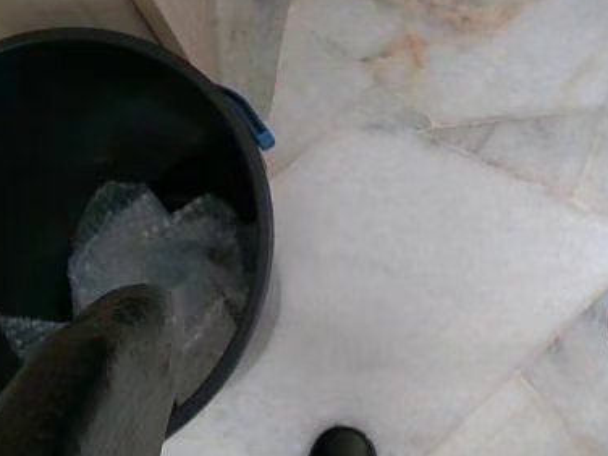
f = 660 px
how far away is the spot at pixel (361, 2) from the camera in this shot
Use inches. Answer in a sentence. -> The distance from the camera to the spot at pixel (361, 2) is 29 in.
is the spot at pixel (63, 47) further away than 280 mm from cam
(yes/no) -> yes
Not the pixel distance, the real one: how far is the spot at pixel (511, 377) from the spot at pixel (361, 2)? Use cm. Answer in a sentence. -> As the crow flies, the spot at pixel (511, 377) to the spot at pixel (361, 2) is 43 cm.
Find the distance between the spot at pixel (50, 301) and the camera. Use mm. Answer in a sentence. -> Along the camera's viewing axis, the spot at pixel (50, 301) is 631 mm out.
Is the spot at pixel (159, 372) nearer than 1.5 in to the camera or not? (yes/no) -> no
